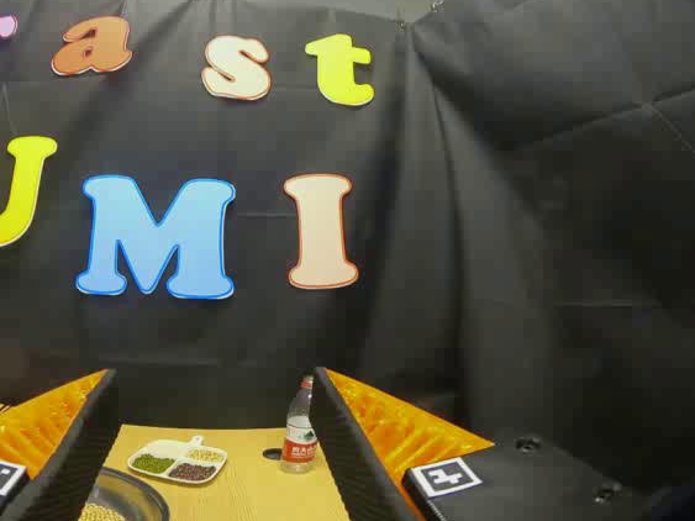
Give the depth of the spot at (178, 398) relative to the camera. Answer: roughly 80.5cm
camera distance: the spot at (182, 508) less than the spot at (428, 257)? True or false? Answer: true
Depth reading at the spot at (82, 161)? Answer: roughly 74.5cm
